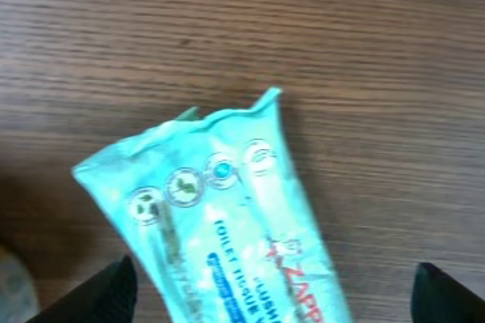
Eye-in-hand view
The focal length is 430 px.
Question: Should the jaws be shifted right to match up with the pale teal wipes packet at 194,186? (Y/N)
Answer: N.

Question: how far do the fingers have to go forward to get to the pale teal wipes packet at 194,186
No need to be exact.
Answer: About 6 cm.

